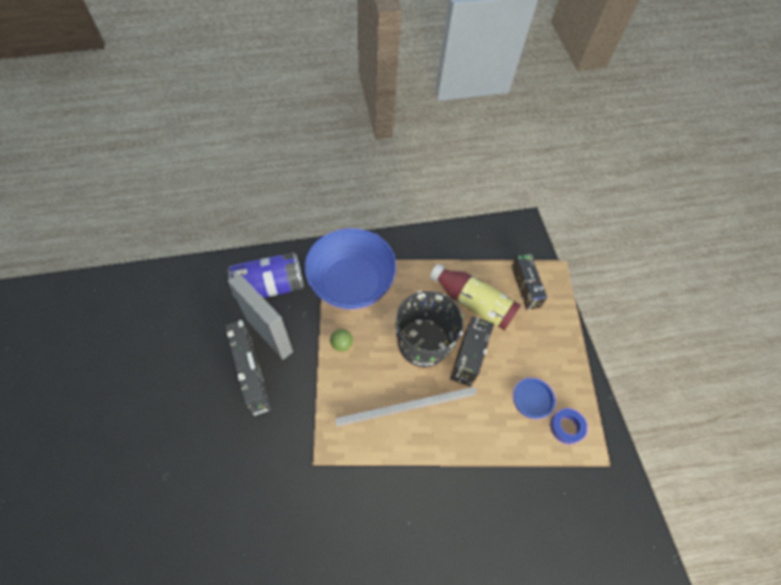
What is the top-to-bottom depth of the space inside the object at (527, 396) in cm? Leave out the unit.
0.9
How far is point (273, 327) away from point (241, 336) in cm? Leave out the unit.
7.9
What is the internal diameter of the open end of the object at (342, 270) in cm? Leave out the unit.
15.7
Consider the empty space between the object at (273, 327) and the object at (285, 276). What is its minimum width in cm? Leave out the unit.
1.4
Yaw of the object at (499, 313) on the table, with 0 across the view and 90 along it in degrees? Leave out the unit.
35
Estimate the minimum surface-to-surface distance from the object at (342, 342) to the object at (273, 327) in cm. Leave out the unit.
6.7
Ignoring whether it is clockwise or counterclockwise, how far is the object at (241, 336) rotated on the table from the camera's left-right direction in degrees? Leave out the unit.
69
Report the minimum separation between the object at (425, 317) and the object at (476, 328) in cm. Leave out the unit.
0.9
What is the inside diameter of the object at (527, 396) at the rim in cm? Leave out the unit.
6.1
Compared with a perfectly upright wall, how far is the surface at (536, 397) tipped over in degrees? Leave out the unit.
90
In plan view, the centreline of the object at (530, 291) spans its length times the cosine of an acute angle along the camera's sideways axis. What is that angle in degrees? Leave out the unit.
79
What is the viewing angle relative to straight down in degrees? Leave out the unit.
30
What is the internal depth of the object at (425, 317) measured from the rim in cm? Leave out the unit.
9.0
